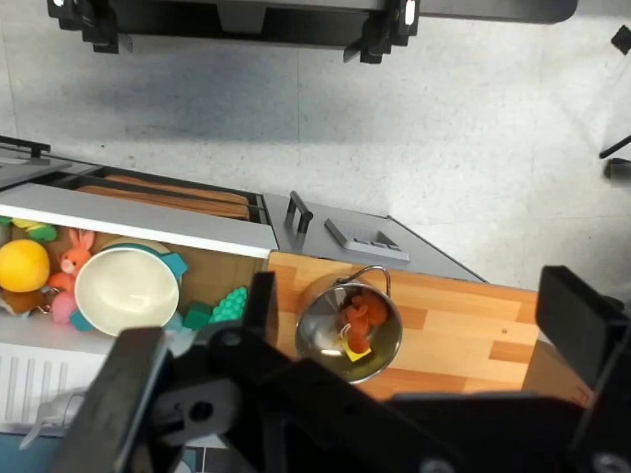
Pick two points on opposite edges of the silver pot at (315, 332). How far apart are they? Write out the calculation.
Actual size ≈ 12.5 cm
Edge pixels: (330, 286), (372, 377)
Apparent size = √((372 - 330)² + (377 - 286)²) = 100 px
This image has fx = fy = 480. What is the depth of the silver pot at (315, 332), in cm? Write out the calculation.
Distance from the camera = focal length × actual size / apparent size = 480 × 12.5 / 100 = 60.0 cm
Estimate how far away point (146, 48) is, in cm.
103.7
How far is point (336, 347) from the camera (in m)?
0.634
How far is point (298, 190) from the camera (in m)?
1.165
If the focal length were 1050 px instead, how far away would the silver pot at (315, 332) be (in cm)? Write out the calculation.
Distance from the camera = focal length × actual size / apparent size = 1050 × 12.5 / 100 = 131.2 cm
